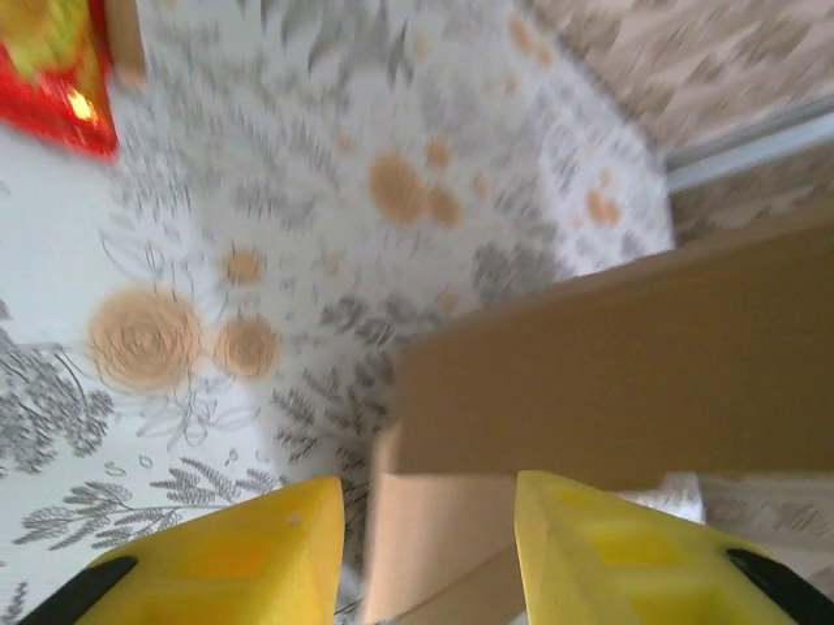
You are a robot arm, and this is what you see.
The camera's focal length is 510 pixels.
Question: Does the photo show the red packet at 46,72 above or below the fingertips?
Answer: Above.

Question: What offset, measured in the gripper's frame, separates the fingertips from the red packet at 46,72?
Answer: Left 0.133 meters, up 0.071 meters and forward 0.125 meters.

